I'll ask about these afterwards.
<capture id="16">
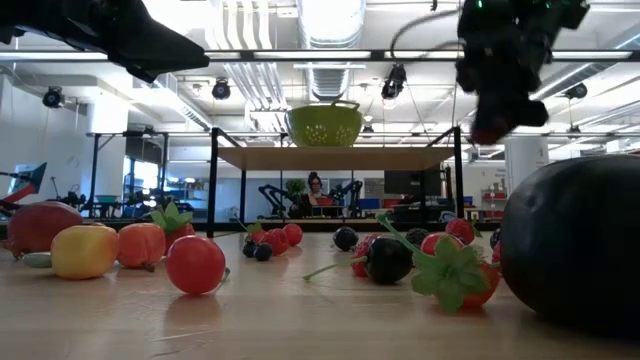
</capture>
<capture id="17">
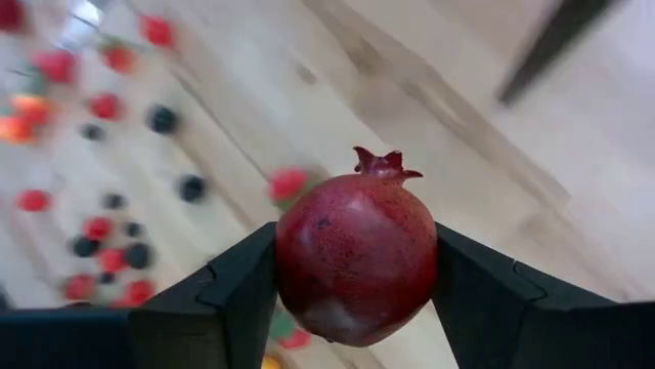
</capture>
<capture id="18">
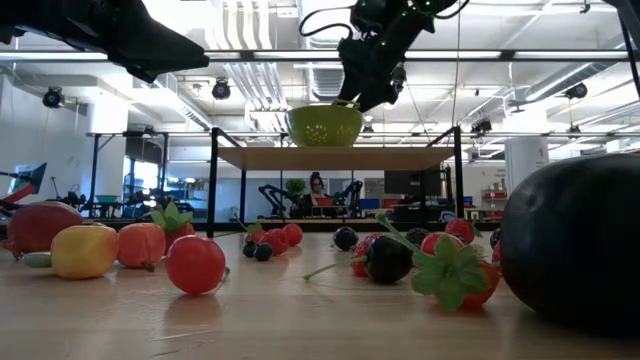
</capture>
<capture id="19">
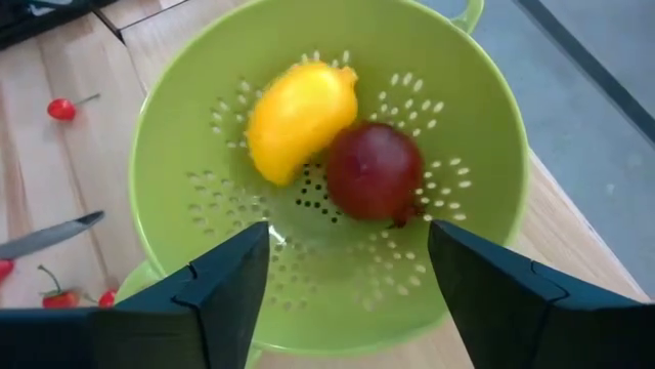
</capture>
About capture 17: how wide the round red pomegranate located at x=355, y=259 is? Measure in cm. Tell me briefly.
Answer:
Around 4.4 centimeters across.
